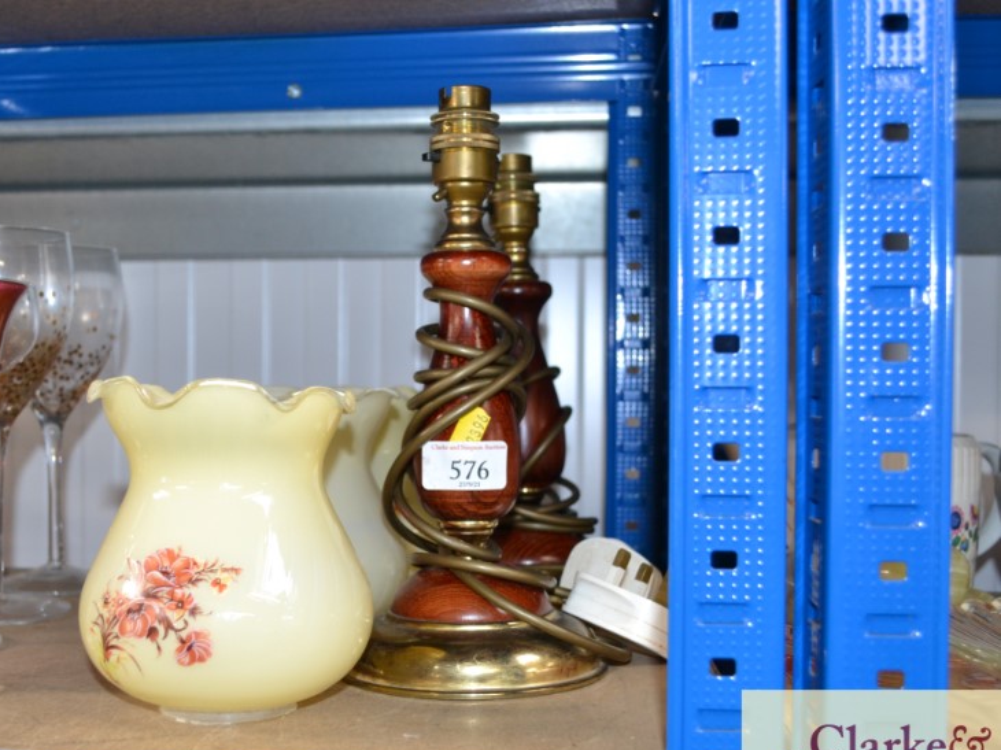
depth of the brass lamp base plate located at column 471, row 660: 0.89 m.
